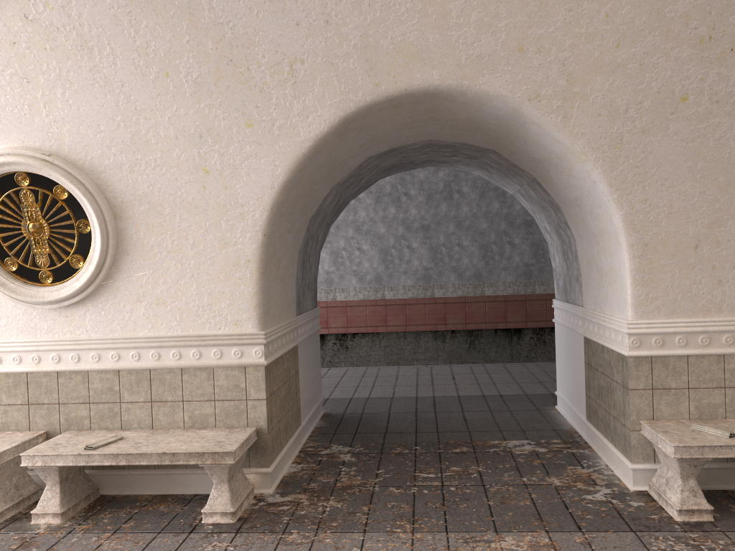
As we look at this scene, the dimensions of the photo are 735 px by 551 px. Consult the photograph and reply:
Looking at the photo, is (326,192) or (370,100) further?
(326,192)

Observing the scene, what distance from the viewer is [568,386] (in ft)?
21.6

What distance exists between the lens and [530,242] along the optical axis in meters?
12.5

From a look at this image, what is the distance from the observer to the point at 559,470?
5100mm

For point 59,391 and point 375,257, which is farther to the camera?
point 375,257

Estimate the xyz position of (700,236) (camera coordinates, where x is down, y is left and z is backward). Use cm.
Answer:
(-28, -234, -448)

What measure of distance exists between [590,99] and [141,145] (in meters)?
3.07

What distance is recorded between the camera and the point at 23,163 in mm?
4499

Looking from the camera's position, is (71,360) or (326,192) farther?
(326,192)

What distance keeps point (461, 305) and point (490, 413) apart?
5.87 m

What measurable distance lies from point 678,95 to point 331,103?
88.8 inches

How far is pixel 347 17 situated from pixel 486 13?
837 mm

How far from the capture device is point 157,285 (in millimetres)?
4855

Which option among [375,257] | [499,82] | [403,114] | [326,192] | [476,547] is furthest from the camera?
[375,257]

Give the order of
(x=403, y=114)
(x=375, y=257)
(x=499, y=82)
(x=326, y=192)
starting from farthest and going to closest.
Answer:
(x=375, y=257) > (x=326, y=192) > (x=403, y=114) > (x=499, y=82)

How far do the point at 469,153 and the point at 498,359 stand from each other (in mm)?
7283

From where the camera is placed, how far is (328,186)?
232 inches

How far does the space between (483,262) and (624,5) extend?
29.7 feet

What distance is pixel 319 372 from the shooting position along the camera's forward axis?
23.8 ft

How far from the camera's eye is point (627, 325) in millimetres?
4588

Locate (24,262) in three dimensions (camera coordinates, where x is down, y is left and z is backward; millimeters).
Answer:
(-107, 2777, -5146)

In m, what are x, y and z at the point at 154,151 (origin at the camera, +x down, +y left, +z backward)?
(-0.88, 1.51, -4.51)

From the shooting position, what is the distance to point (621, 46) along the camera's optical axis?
3.94 metres
